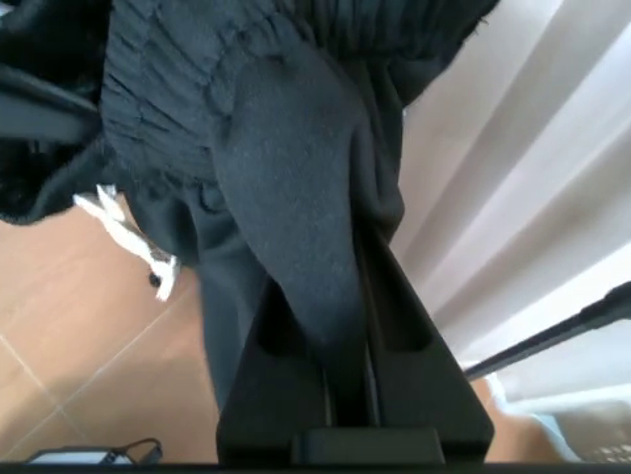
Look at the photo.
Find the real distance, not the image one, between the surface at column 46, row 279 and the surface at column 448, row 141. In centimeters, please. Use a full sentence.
The straight-line distance between the surface at column 46, row 279 and the surface at column 448, row 141 is 114.3 cm.

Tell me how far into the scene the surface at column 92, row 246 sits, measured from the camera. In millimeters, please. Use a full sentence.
The distance from the camera to the surface at column 92, row 246 is 1271 mm.

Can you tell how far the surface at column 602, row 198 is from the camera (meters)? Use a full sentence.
Measured from the camera, the surface at column 602, row 198 is 0.649 m away.

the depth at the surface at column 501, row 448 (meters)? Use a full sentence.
The depth of the surface at column 501, row 448 is 1.148 m.

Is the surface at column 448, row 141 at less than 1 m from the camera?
yes

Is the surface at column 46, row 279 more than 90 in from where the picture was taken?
no

